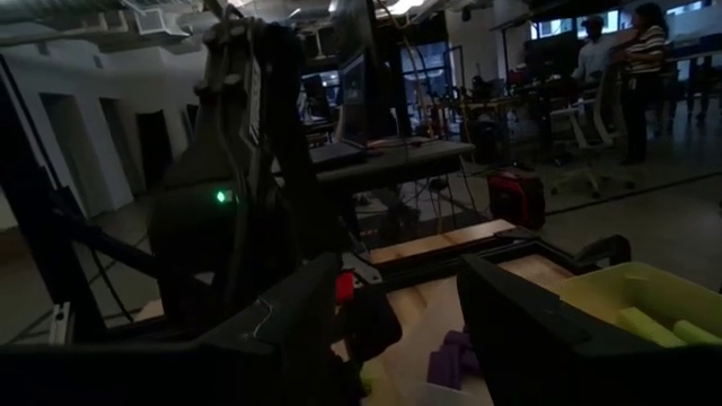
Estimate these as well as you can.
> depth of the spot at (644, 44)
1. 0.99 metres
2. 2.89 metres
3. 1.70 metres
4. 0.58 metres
2
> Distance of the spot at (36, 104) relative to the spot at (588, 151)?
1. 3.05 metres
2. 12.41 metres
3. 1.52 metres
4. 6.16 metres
4
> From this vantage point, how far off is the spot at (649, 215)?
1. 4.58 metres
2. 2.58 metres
2
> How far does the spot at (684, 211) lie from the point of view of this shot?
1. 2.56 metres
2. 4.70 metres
1
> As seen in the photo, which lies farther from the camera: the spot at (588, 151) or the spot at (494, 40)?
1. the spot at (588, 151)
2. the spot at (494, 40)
2
